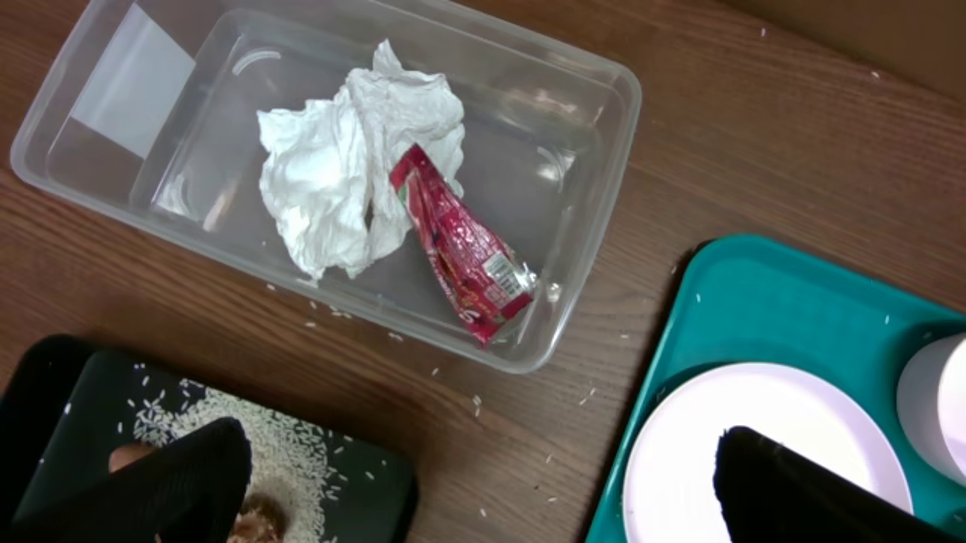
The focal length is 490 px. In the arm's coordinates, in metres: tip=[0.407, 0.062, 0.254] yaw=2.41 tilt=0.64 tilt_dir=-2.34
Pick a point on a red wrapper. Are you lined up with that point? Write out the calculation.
Red wrapper: pixel (480, 273)
Going straight down, the gripper lands at: (473, 388)
Error right in the image: about 0.004 m
Error up in the image: about 0.079 m
Image right, in the arm's axes = (cos(yaw), sin(yaw)) = (cos(2.41), sin(2.41)) = (-0.744, 0.668)
Image up, in the arm's axes = (-sin(yaw), cos(yaw)) = (-0.668, -0.744)
Move = error right * image right + error up * image up = 0.004 * (-0.744, 0.668) + 0.079 * (-0.668, -0.744) = (-0.056, -0.056) m
New position = tip + move = (0.407, 0.062) + (-0.056, -0.056) = (0.351, 0.006) m
Distance to move = sqrt((-0.056)^2 + (-0.056)^2) = 0.079 m
Lined up (within 0.02 m)? 0.079 >= 0.02, so no
